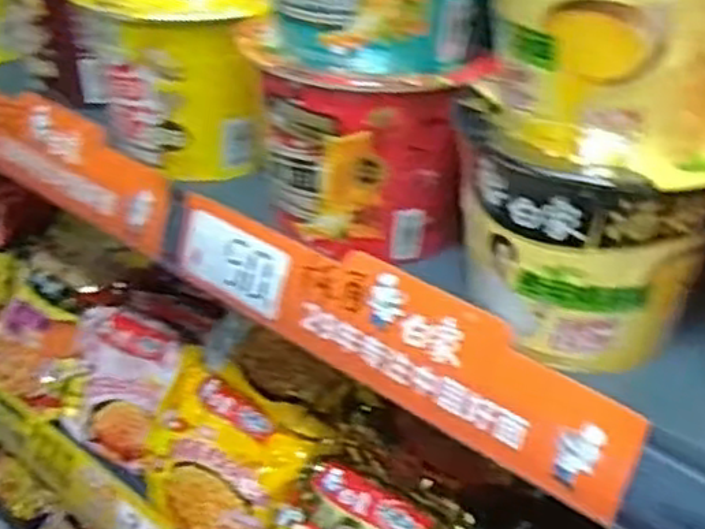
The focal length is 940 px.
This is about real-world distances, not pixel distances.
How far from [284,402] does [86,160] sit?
0.854ft

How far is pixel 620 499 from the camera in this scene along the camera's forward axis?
0.403 m

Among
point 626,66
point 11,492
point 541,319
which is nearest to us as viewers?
point 626,66

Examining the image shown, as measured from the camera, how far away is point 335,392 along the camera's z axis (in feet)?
2.523

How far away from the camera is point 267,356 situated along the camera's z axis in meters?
0.793

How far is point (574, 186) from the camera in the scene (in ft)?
1.253

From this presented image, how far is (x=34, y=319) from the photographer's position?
0.994 meters

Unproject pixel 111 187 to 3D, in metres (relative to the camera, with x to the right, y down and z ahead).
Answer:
(-0.161, -0.051, 0.628)

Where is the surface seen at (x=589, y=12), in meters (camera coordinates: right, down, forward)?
(0.088, -0.093, 0.356)

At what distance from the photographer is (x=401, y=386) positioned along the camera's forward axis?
1.552ft

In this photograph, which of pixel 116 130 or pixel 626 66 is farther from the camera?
pixel 116 130

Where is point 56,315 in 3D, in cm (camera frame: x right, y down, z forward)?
(-31.3, 5.4, 98.8)

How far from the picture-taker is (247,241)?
1.790ft

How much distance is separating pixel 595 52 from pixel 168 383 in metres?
0.567

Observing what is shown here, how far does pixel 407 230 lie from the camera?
510 mm

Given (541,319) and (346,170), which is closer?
(541,319)

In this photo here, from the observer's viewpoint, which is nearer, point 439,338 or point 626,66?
point 626,66

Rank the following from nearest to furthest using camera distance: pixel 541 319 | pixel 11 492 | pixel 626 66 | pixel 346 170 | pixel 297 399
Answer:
pixel 626 66 → pixel 541 319 → pixel 346 170 → pixel 297 399 → pixel 11 492

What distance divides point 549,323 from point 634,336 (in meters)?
0.039

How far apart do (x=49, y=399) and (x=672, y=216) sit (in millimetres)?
707

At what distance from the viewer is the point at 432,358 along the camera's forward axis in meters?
0.464

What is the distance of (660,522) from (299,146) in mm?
249

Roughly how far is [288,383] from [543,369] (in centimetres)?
37.8
